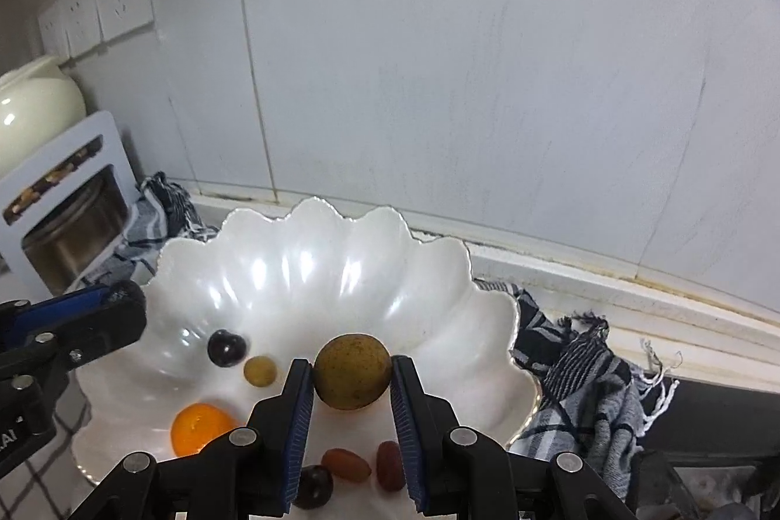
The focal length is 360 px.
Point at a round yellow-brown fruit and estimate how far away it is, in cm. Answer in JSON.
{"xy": [354, 364], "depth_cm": 11.2}
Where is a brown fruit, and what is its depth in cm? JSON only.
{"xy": [344, 464], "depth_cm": 18.7}
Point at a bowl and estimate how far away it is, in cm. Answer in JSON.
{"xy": [292, 282], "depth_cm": 29.2}
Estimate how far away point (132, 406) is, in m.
0.199
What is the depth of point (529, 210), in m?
0.250
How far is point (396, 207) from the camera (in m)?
0.298
